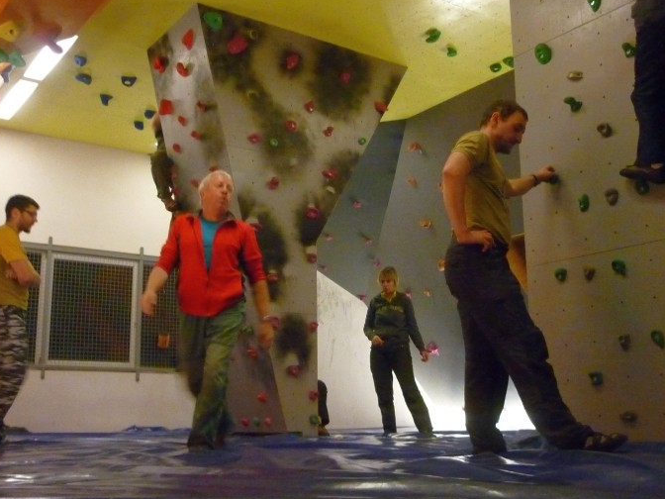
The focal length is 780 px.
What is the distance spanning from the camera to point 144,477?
2.45 m

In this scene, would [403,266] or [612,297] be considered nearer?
[612,297]

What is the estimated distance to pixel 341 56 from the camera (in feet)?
23.8

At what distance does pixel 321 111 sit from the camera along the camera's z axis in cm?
700

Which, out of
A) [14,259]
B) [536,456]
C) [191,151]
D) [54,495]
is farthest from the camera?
[191,151]

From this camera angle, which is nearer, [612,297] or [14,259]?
[612,297]

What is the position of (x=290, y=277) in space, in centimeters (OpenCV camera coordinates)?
(-35, 24, 657)

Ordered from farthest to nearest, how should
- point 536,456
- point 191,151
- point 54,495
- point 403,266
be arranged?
point 403,266 → point 191,151 → point 536,456 → point 54,495

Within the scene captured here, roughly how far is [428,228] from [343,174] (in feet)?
5.68

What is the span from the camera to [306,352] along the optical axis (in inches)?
255

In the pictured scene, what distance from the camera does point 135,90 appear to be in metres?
8.04

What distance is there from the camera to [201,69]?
6.47 meters

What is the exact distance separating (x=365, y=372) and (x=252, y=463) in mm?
7322

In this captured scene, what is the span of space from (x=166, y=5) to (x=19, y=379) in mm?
3303

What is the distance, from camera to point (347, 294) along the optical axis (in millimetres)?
10243

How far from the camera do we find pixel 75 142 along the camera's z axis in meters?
9.46

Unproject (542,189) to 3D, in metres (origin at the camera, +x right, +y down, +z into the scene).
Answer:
(1.09, -0.31, 4.09)

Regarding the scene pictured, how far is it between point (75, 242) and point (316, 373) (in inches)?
163

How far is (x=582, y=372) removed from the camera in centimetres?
382

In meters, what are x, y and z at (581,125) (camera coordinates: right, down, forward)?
(1.24, -0.62, 3.90)

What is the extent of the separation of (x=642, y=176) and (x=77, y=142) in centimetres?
755

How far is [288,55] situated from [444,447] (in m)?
3.98

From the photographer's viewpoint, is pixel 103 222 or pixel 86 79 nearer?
pixel 86 79
